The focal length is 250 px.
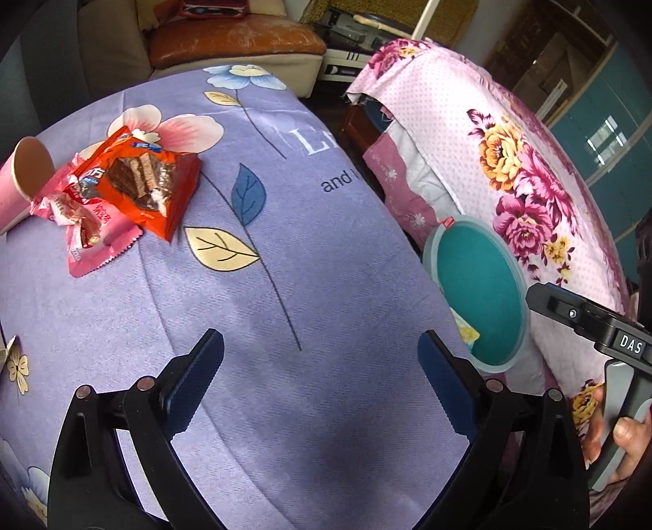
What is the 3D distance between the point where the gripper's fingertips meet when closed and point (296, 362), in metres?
0.029

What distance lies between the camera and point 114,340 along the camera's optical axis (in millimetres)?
113

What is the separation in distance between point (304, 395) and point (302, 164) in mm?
182

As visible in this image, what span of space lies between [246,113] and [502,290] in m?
0.472

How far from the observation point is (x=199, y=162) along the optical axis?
17.6 centimetres

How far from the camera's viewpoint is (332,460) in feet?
0.394

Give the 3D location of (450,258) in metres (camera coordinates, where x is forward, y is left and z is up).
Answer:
(0.413, -0.239, 0.013)

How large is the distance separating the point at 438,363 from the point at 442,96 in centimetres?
52.5

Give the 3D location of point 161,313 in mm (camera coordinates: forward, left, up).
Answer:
(130, 96, -29)

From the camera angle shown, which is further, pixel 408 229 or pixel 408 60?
pixel 408 229

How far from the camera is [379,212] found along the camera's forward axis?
0.675ft

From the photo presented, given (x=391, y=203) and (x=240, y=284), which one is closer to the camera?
(x=240, y=284)

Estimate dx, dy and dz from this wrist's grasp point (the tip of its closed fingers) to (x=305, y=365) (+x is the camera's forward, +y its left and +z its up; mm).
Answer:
(12, 8, -25)

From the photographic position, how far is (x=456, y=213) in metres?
0.466

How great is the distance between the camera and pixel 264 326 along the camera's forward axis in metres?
0.145

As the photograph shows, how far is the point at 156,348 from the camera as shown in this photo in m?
0.121

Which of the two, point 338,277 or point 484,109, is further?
point 484,109

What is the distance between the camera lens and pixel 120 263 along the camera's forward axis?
0.434ft

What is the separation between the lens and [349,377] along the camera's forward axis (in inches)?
5.75

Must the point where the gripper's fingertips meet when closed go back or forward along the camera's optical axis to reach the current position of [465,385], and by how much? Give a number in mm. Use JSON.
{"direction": "back", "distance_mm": 63}

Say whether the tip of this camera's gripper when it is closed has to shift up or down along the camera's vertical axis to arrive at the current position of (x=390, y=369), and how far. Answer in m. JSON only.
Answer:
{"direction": "down", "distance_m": 0.036}

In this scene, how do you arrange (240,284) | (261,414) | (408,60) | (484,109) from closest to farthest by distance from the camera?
(261,414) → (240,284) → (484,109) → (408,60)

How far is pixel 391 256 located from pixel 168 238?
16.2 cm

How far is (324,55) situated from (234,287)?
1.259 m

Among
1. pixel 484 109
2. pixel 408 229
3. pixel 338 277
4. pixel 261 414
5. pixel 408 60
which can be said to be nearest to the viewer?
pixel 261 414

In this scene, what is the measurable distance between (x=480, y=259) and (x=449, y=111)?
0.300 metres

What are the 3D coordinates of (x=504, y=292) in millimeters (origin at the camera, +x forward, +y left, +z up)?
(355, -331, -48)
